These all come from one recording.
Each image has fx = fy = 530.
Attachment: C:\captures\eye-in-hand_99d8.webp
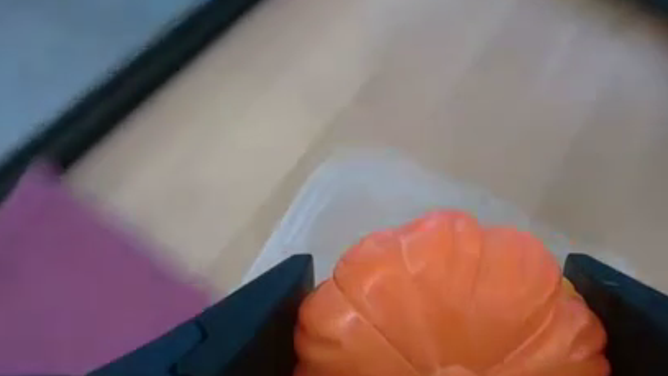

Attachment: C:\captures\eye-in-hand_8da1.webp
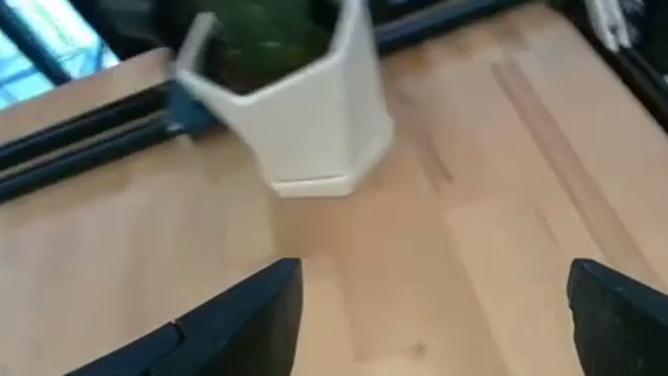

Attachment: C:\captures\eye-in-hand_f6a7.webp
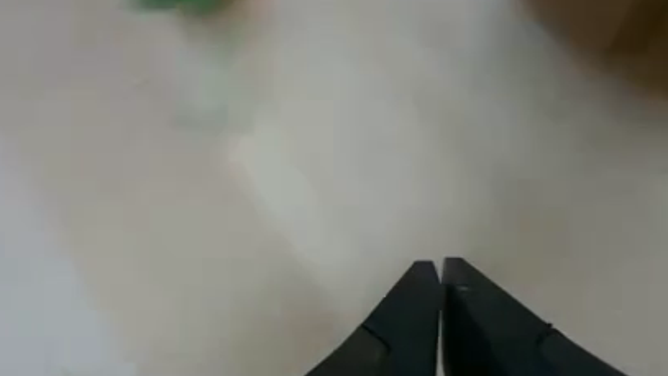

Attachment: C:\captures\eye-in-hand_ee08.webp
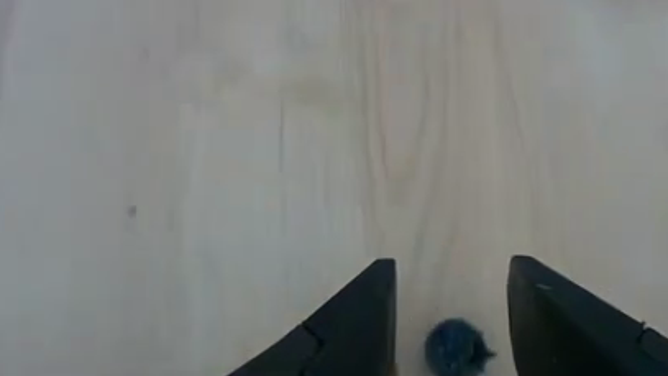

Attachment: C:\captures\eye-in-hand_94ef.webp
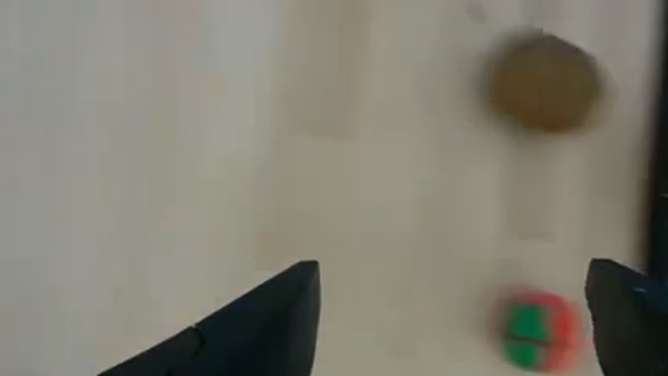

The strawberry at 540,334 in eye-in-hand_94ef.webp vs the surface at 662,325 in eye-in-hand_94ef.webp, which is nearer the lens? surface at 662,325 in eye-in-hand_94ef.webp
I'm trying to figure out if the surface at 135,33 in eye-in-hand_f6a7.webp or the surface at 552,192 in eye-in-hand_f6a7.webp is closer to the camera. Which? surface at 552,192 in eye-in-hand_f6a7.webp
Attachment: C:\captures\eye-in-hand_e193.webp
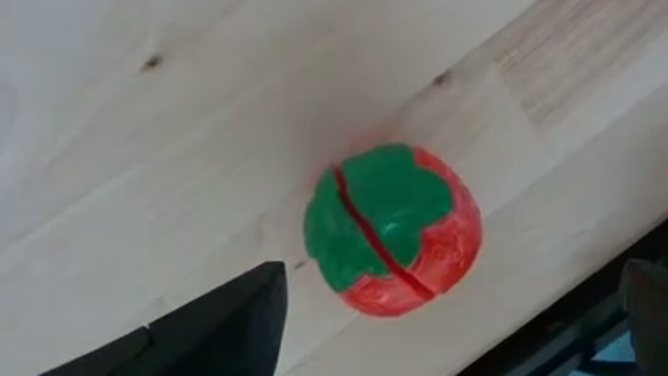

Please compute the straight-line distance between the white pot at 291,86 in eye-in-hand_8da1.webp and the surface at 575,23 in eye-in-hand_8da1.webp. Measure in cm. 30.5
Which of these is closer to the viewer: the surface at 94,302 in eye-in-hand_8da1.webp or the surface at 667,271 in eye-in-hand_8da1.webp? surface at 667,271 in eye-in-hand_8da1.webp
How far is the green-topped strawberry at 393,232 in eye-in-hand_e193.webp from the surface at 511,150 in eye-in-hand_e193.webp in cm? 6.0
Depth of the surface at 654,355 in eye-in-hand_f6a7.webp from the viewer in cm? 10.1
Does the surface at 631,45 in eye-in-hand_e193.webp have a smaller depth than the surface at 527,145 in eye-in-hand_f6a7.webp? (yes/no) no
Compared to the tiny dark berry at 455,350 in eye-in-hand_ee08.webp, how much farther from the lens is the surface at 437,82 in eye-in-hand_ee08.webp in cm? 3.0
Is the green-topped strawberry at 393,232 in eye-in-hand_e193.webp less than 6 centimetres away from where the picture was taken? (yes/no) no
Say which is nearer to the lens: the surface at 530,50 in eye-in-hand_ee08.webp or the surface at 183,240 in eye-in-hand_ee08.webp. surface at 183,240 in eye-in-hand_ee08.webp
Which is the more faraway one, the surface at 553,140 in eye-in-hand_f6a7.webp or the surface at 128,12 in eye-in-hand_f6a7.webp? surface at 128,12 in eye-in-hand_f6a7.webp
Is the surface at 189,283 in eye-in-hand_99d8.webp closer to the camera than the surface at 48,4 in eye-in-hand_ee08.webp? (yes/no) no
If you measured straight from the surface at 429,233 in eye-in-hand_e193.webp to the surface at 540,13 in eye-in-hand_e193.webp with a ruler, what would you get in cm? 7.3
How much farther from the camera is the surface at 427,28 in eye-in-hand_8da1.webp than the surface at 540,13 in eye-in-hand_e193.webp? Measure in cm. 40.2
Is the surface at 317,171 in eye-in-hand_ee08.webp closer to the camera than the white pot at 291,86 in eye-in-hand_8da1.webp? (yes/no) yes
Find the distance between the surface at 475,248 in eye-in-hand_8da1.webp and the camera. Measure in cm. 39.3
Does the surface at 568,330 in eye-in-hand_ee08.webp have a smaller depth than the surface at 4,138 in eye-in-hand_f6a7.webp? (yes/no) yes
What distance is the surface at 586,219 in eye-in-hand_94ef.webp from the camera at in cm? 31.3
